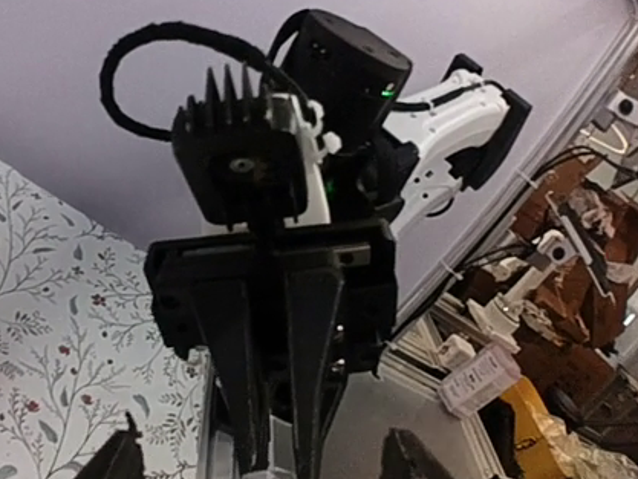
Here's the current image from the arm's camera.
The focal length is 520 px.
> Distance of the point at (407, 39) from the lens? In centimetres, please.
64.4 cm
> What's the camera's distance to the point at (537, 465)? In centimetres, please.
112.8 cm
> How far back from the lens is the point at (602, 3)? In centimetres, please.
64.4 cm
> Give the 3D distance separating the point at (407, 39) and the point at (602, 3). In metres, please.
0.318 m
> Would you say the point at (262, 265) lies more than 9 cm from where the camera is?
yes
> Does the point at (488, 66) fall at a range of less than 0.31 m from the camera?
no
